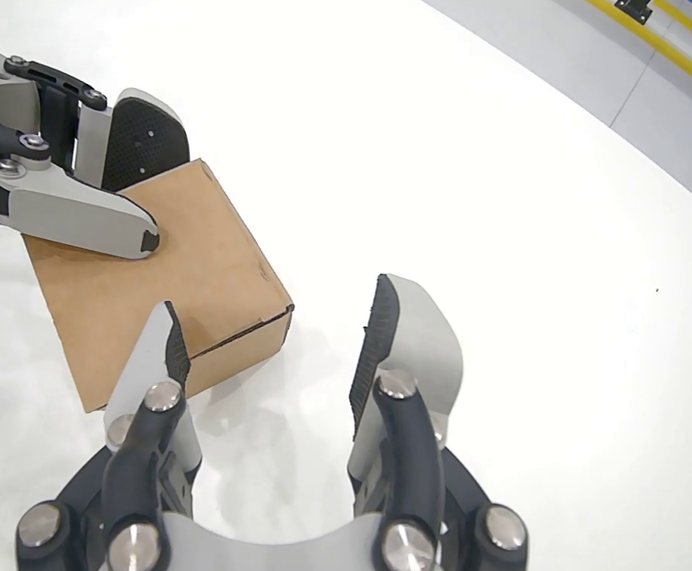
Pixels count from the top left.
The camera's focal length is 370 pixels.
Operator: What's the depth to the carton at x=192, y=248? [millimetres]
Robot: It's 143 mm away.
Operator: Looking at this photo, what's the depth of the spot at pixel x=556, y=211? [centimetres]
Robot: 29.3 cm or so.
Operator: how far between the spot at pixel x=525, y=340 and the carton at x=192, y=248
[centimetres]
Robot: Approximately 21.2 cm.
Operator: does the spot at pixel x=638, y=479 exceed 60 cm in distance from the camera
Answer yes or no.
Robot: no
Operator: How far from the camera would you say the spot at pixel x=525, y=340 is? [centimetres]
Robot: About 25.2 cm from the camera.
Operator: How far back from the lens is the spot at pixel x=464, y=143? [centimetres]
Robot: Roughly 29.8 cm from the viewpoint.
